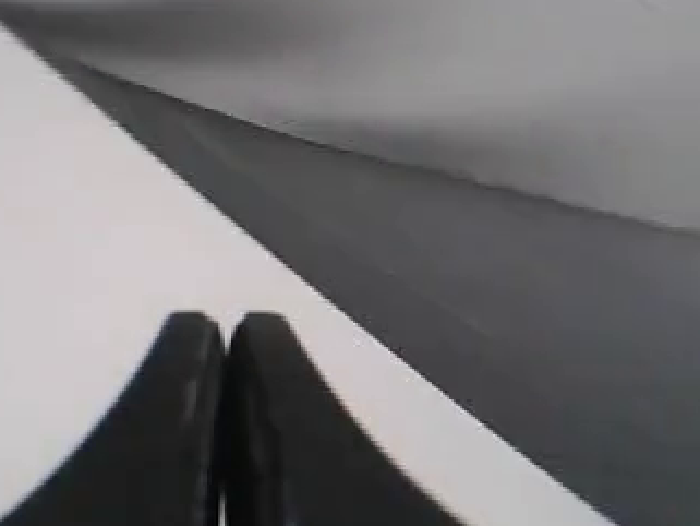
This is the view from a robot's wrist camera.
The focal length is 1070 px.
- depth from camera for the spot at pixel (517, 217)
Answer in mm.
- I'd estimate 914 millimetres.
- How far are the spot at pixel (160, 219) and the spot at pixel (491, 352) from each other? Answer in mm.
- About 371 millimetres apart.
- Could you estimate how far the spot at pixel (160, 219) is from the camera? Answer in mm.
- Approximately 765 millimetres.
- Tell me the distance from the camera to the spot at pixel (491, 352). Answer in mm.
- I'd estimate 1005 millimetres.
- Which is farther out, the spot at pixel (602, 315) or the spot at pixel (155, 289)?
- The spot at pixel (602, 315), it's more distant.
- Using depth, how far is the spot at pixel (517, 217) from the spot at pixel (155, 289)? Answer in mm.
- That's roughly 337 millimetres.
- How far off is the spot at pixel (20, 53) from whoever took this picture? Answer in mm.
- 858 millimetres.
